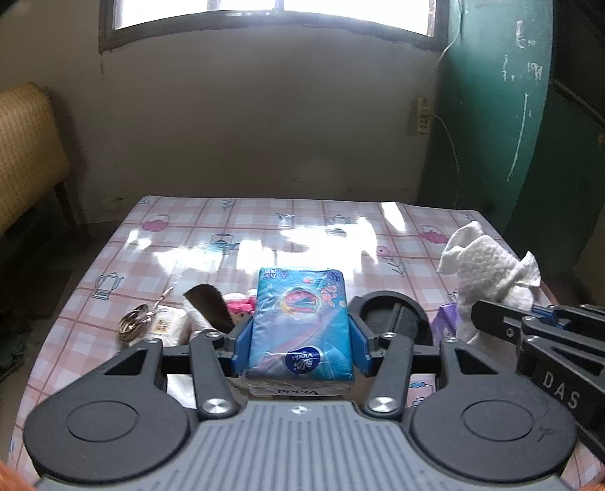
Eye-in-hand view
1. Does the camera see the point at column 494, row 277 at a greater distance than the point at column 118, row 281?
no
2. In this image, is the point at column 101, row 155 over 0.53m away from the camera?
yes
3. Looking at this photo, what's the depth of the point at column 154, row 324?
Depth: 0.293m.
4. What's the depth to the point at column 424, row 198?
Depth: 1.170m.
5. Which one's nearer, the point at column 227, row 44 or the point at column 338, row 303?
Pretty sure it's the point at column 338, row 303.
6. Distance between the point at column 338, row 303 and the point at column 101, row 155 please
Somewhere around 1.183m.
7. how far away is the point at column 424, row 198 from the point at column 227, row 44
Around 1.027m, point to point.
